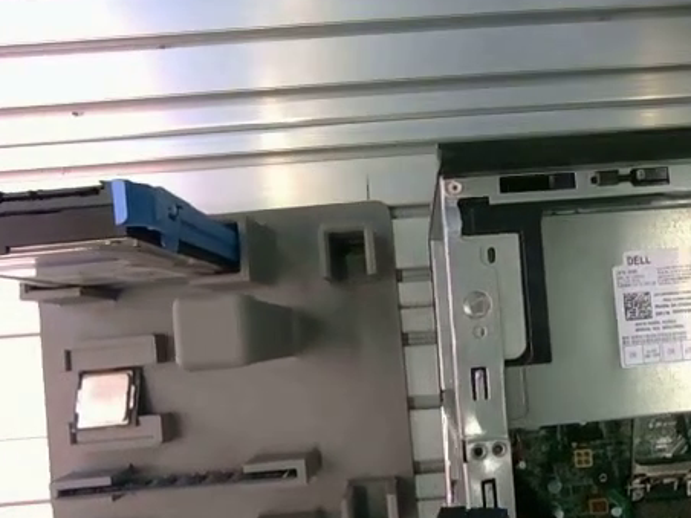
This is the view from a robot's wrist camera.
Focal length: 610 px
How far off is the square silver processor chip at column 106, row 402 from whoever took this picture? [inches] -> 13.9 in, roughly.
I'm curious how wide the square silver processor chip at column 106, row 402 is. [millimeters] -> I'd put it at 35 mm.
